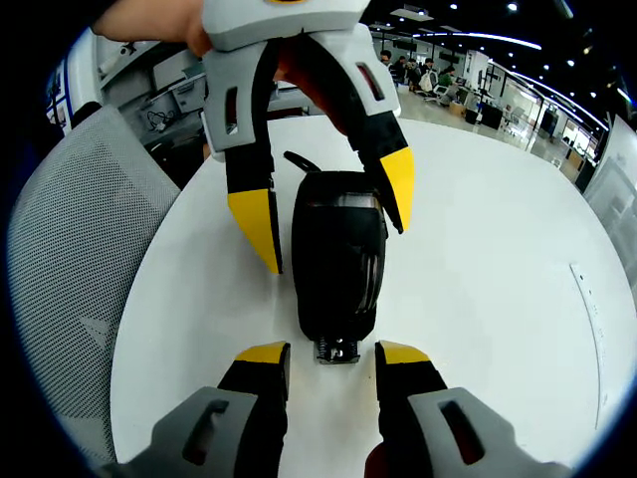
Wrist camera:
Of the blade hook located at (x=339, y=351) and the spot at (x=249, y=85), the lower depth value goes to the spot at (x=249, y=85).
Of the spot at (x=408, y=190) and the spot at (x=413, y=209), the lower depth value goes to the spot at (x=408, y=190).
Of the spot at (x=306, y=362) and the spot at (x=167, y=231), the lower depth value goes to the spot at (x=306, y=362).
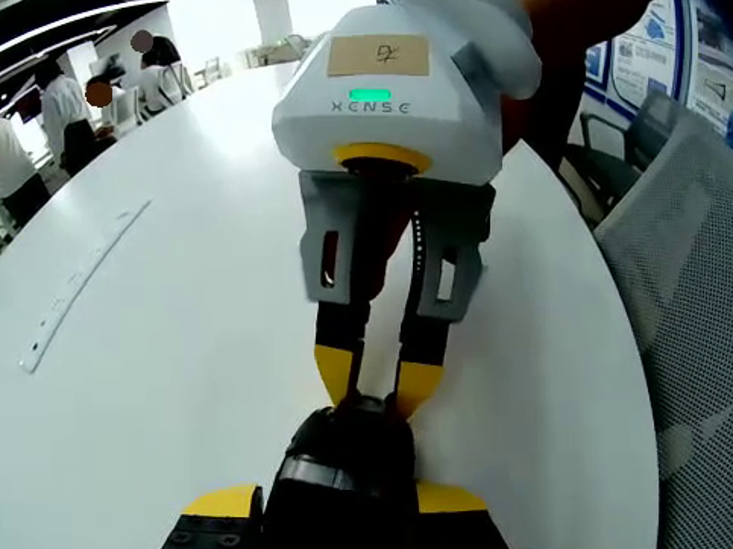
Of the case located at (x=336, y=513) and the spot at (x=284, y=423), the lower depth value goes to the case located at (x=336, y=513).
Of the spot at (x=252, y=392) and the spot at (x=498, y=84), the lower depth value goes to the spot at (x=498, y=84).
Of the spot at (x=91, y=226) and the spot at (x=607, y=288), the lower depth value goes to the spot at (x=607, y=288).
